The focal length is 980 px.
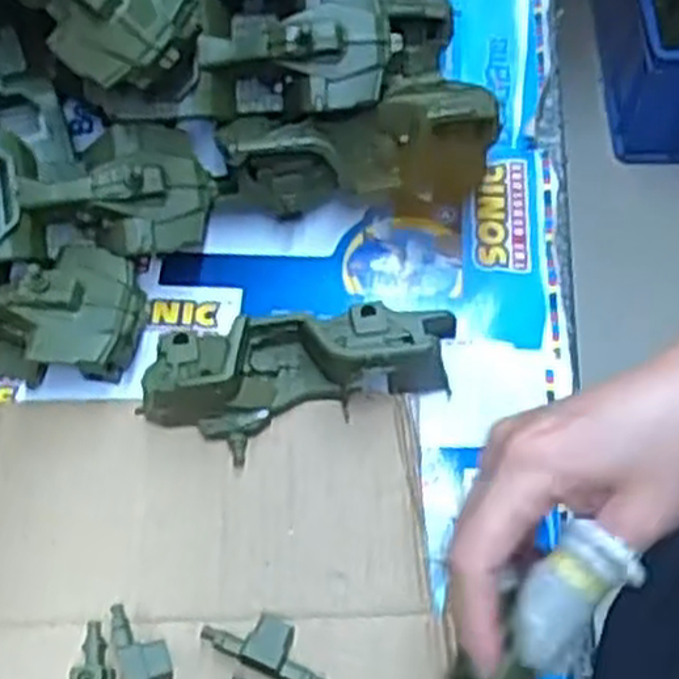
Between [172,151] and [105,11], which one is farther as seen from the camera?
[172,151]

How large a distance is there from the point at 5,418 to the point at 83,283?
9.6 centimetres

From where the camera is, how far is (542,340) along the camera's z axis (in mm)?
602

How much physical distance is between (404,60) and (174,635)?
36.4 cm

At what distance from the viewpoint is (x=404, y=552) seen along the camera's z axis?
0.537 meters

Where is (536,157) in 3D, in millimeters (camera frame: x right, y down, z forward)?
(131, -120, 665)

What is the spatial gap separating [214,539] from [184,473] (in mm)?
45

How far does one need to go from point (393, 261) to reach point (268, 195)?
91 millimetres

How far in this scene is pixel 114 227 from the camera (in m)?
0.587

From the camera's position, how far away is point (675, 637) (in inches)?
13.57

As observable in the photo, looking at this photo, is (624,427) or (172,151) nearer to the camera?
(624,427)

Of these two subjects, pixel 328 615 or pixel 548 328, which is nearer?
pixel 328 615

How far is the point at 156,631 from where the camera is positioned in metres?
0.519

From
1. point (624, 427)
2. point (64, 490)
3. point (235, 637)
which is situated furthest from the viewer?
point (64, 490)

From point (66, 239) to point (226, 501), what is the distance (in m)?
0.194

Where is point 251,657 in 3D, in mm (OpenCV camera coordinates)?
(-45, 162, 495)

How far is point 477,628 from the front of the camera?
309 mm

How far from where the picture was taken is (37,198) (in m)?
0.555

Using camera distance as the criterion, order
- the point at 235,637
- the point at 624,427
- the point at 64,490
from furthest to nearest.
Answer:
the point at 64,490
the point at 235,637
the point at 624,427

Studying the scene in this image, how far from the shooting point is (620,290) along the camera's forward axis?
1540mm

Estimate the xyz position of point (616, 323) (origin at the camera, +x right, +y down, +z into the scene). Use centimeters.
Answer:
(42.9, -2.4, 154.7)

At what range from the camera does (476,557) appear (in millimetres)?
308

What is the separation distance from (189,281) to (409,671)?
0.275 meters
